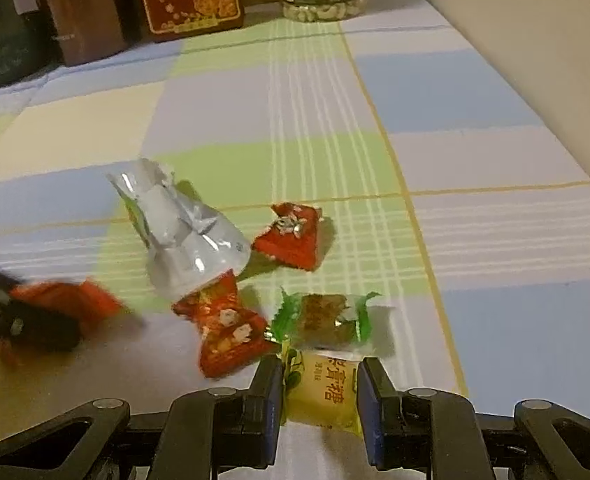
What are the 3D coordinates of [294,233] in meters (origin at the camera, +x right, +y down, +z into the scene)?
(0.000, -0.003, 0.256)

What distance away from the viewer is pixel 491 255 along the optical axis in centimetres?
24.7

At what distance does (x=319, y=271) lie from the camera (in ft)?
0.831

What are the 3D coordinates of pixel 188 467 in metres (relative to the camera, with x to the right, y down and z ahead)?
(-0.016, 0.033, 0.069)

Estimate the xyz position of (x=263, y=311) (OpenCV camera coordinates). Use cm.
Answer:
(-1.4, 3.3, 23.6)

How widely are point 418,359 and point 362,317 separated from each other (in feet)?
0.096

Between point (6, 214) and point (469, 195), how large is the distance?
30.8cm

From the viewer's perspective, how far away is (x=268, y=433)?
92 millimetres

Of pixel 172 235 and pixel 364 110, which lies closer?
pixel 172 235

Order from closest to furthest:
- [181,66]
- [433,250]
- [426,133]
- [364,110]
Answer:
1. [433,250]
2. [426,133]
3. [364,110]
4. [181,66]

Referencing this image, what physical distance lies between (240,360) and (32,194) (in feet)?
0.764

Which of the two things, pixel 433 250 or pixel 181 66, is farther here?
pixel 181 66

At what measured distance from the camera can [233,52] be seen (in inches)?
19.96

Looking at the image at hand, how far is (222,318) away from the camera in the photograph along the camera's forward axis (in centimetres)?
21.5

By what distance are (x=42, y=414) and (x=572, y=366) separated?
0.227m

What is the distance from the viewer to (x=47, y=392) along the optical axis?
0.212 meters

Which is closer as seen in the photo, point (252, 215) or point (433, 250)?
point (433, 250)

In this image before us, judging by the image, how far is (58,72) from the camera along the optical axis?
0.556 meters

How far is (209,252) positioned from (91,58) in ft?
1.395

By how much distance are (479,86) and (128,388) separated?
1.112 feet

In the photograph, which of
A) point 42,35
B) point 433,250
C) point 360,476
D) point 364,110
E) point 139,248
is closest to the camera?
point 360,476

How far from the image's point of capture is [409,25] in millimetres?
514

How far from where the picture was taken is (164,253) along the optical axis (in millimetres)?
247
